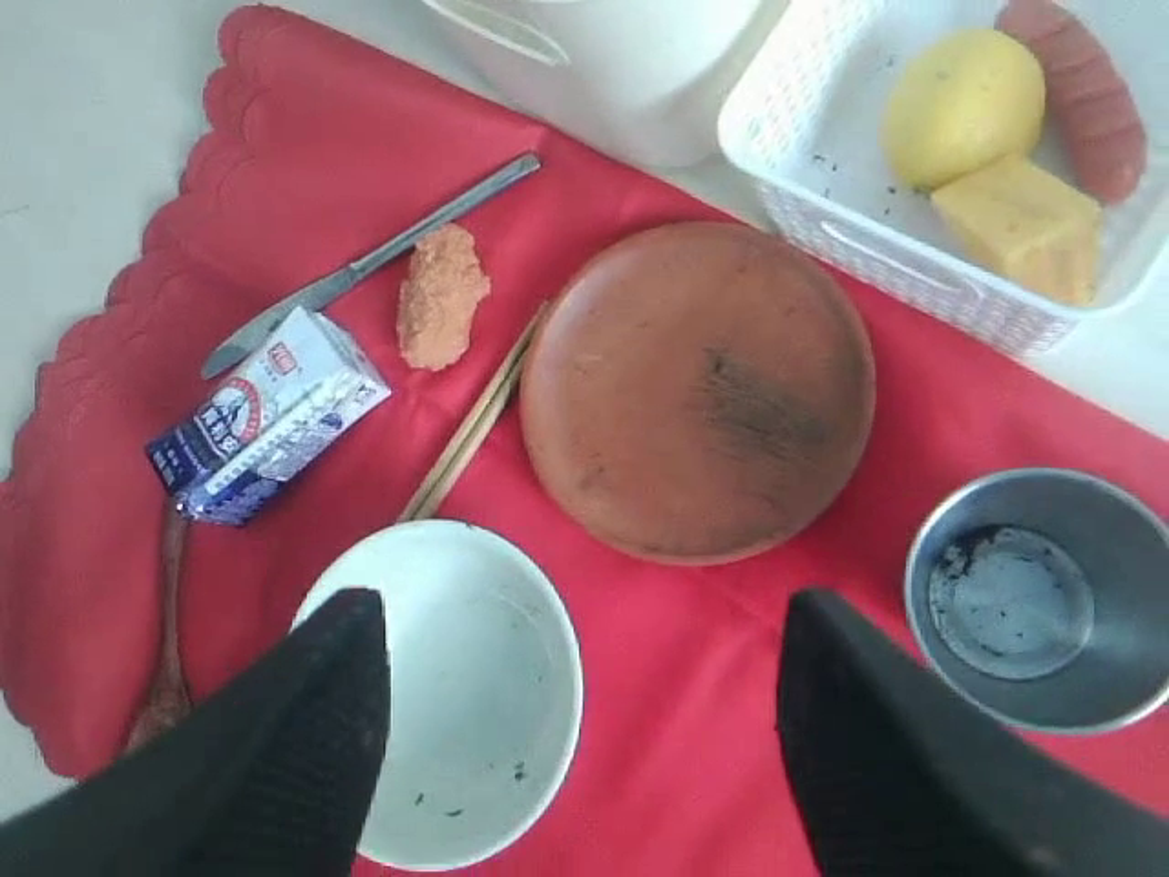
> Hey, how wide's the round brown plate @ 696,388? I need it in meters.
Looks like 0.145 meters.
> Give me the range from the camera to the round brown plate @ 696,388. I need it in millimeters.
The round brown plate @ 696,388 sits about 385 millimeters away.
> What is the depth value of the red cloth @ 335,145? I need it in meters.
That's 0.474 meters.
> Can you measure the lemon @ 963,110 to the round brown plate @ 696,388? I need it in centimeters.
Looks like 14.5 centimeters.
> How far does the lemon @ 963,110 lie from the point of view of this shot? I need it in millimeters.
The camera is 329 millimeters from the lemon @ 963,110.
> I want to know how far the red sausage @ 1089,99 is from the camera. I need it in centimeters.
It's 34.3 centimeters away.
